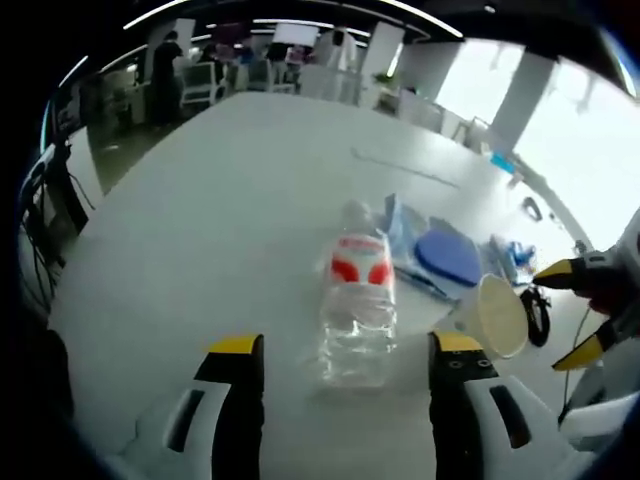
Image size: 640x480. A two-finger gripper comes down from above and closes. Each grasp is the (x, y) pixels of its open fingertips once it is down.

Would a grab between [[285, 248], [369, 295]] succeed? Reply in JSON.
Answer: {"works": false, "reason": "finger_hits_object"}

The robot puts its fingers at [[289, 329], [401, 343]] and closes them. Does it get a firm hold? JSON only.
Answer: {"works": false, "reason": "off_balance"}

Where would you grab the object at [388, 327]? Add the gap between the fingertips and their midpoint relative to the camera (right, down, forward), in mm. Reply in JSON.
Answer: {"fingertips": [[301, 267], [396, 275]], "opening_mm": 85, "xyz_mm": [10, 22, 180]}

